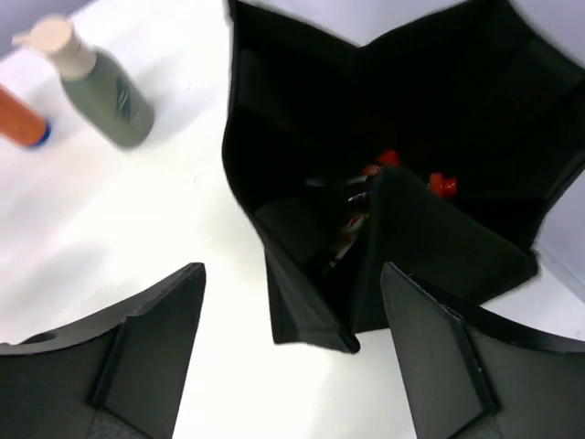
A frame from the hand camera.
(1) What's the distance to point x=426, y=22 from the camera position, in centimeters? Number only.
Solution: 25.2
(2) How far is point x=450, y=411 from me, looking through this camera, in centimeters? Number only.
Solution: 8.4
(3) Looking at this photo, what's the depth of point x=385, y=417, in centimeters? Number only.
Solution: 42.5
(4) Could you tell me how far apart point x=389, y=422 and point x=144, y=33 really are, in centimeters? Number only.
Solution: 69.2
